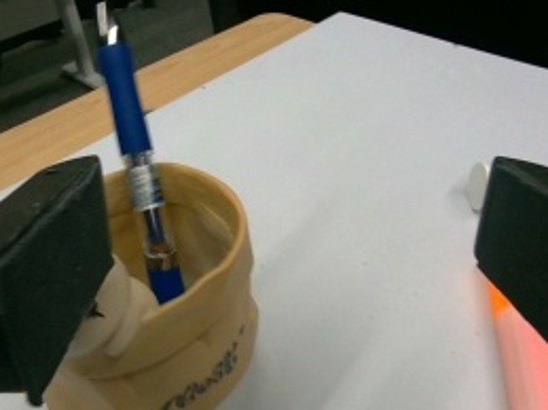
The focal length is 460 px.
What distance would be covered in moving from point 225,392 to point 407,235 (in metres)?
0.131

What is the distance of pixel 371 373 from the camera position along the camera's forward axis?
0.193 metres

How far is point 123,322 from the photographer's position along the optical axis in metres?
0.115

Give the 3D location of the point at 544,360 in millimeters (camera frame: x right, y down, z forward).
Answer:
(105, 60, 180)

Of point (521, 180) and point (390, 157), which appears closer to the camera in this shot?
point (521, 180)

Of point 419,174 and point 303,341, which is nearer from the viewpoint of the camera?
point 303,341

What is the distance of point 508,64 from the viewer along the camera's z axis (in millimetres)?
391

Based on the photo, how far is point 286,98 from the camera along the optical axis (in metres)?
0.360

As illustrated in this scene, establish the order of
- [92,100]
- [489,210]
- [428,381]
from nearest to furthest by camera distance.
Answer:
[489,210] → [428,381] → [92,100]

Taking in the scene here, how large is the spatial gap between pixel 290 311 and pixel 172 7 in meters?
2.390

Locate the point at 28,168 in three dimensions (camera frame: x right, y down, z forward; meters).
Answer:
(-0.178, -0.027, 0.327)

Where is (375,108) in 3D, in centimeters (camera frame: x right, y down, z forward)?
(7.6, -7.2, 34.5)

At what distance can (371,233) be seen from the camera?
0.252 metres

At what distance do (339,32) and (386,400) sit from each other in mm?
362

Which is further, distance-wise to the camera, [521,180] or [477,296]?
[477,296]

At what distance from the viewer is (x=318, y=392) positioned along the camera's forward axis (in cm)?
18.7

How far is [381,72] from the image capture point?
0.387m

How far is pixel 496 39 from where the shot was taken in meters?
0.729

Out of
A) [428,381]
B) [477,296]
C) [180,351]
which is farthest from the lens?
[477,296]

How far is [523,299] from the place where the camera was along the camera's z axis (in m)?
0.092

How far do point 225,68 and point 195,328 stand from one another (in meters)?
0.344

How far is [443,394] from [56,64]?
2020 millimetres

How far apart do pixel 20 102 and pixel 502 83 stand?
5.584ft
